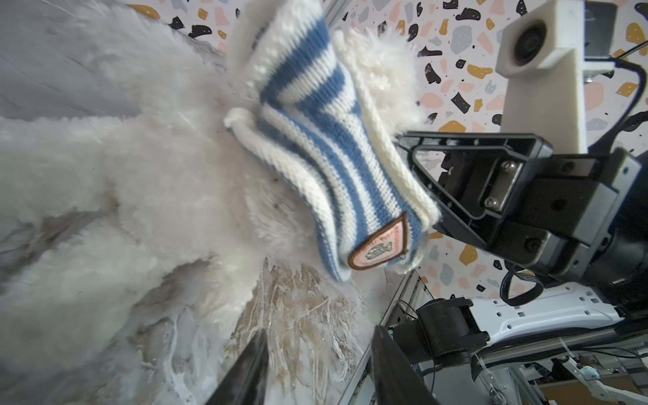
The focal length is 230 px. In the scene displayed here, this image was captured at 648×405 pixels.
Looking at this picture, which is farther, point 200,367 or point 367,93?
point 200,367

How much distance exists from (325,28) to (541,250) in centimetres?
13.8

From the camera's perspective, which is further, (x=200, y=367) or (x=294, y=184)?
(x=200, y=367)

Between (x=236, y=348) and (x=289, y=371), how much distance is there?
0.072 m

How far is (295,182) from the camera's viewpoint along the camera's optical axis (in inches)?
3.51

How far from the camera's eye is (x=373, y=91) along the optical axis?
0.118 metres

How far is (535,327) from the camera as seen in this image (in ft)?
1.104

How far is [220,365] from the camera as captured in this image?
0.228 meters

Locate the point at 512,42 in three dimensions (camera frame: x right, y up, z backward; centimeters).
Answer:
(12.6, 10.5, -14.9)

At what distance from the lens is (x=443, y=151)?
0.448 ft

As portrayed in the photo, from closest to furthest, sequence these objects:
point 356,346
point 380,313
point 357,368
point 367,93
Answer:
point 367,93
point 357,368
point 356,346
point 380,313

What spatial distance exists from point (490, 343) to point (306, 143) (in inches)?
15.99

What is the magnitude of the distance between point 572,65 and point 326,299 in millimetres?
354

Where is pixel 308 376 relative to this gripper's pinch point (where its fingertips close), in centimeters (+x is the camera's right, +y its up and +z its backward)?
(-1.3, -14.2, -19.4)

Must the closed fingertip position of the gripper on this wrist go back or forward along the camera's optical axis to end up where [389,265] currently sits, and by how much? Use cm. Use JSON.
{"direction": "forward", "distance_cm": 4.7}

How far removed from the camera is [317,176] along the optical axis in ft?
0.311

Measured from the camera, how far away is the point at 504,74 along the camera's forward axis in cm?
15.4

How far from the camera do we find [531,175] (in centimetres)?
13.1

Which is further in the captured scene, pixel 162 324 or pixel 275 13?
pixel 162 324

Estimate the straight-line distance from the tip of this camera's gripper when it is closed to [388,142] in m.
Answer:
0.088

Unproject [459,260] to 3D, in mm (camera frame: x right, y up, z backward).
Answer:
(406, -129, -662)

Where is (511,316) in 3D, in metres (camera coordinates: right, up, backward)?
(0.291, -0.146, -0.343)

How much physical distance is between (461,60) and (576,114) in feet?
2.031

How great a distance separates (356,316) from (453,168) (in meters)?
0.324

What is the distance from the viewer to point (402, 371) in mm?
69

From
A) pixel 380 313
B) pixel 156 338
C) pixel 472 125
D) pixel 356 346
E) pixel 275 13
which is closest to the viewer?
pixel 275 13

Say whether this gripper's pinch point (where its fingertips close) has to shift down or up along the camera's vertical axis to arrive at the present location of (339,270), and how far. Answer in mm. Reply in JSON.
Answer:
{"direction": "up", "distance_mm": 23}
